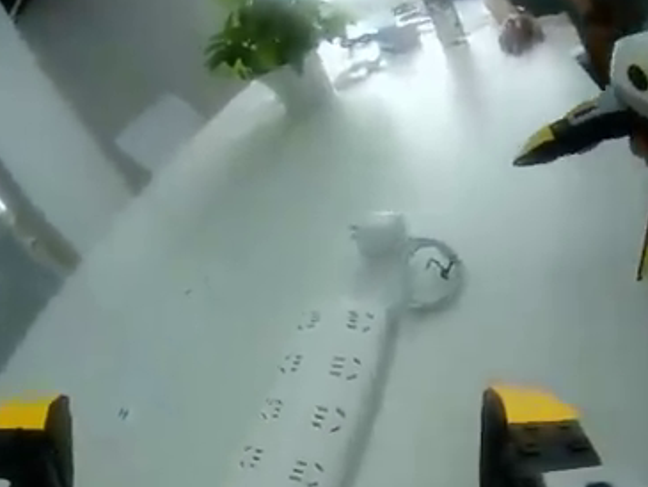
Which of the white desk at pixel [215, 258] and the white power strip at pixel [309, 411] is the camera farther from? Between the white desk at pixel [215, 258] and the white power strip at pixel [309, 411], the one lying at greater depth is the white desk.
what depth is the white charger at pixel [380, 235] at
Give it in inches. From the lens, the white charger at pixel [380, 235] is about 15.1 inches away.
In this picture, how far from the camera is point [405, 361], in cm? Along the camera's viewing axis, point [405, 361] is 29.9 centimeters out.
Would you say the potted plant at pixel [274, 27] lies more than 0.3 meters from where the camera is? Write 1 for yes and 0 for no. 1
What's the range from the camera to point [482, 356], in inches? In this image, the depth of point [482, 356] is roughly 10.6 inches.
